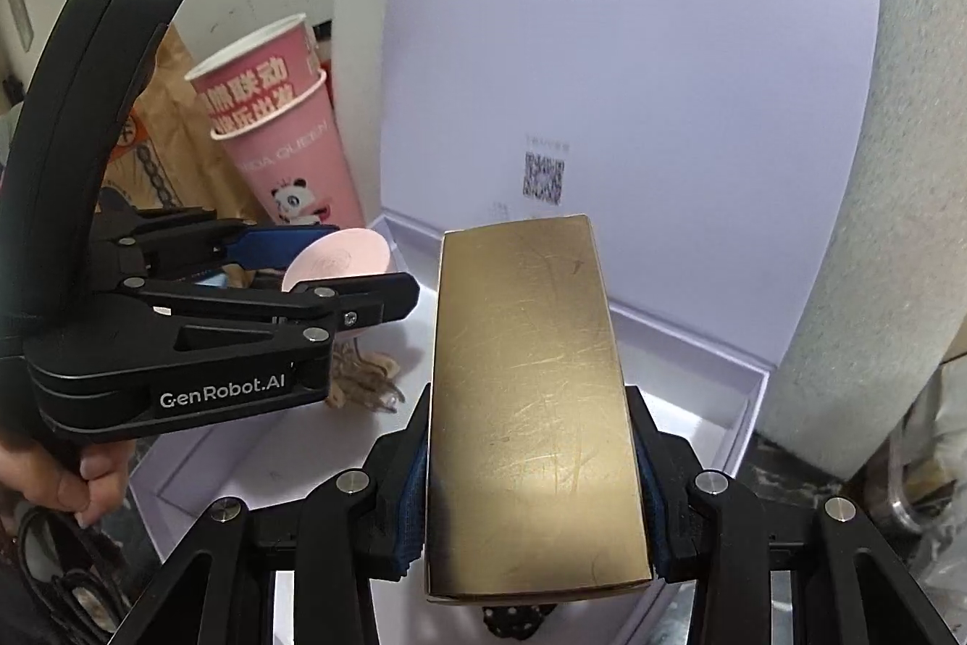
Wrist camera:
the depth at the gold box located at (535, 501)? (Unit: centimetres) Close to 7.9 cm.
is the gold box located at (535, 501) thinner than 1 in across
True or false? false
